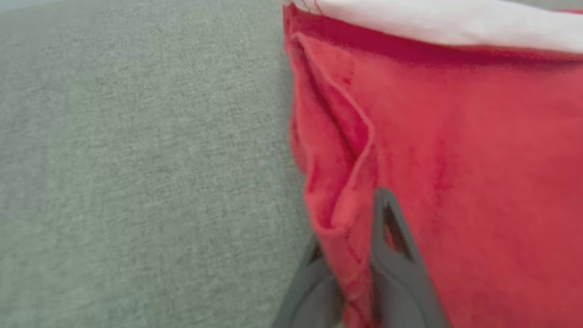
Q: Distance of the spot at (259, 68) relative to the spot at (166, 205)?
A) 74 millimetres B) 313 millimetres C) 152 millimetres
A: A
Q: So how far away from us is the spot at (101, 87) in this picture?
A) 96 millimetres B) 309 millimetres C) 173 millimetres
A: C
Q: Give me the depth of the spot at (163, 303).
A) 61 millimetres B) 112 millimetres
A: B
